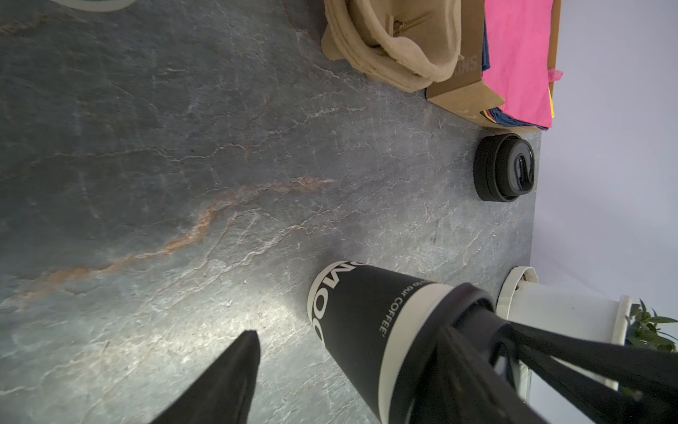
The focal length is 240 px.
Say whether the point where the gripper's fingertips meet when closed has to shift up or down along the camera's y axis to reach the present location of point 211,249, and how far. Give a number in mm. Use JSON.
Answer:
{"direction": "up", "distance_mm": 27}

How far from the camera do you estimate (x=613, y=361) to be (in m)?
0.099

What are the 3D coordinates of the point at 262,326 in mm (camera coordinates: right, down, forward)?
(-59, 80, 174)

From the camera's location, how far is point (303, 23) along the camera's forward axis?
174 mm

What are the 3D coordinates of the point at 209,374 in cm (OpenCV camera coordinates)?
(-3.9, 4.5, 6.9)

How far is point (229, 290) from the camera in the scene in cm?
15.9

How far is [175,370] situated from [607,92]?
0.737 metres

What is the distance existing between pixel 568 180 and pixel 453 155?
0.356 meters

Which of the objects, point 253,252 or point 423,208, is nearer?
point 253,252

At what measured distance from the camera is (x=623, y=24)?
0.438 meters

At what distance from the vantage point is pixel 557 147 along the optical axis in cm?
48.7

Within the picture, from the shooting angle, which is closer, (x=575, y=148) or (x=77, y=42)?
(x=77, y=42)

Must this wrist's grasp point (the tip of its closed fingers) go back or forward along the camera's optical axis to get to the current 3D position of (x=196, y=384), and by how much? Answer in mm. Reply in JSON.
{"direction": "back", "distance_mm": 28}

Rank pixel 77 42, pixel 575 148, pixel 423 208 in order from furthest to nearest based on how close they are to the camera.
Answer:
pixel 575 148 → pixel 423 208 → pixel 77 42

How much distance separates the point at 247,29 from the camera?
0.153 meters

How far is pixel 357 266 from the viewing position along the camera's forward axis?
0.183 m

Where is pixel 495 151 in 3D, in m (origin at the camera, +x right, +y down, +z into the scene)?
(0.199, -0.071, 0.313)

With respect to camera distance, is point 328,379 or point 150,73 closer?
point 150,73

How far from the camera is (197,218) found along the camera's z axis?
0.145m

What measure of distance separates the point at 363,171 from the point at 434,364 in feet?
0.495

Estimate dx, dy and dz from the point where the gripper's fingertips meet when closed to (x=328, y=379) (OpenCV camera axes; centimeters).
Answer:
(-1.2, 9.1, 11.9)

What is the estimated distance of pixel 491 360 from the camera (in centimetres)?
11.0

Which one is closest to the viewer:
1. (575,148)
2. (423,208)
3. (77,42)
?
(77,42)

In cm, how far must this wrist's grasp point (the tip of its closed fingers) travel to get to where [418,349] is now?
3.6

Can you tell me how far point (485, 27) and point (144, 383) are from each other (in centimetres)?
34.9

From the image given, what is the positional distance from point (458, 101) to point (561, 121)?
39.7cm
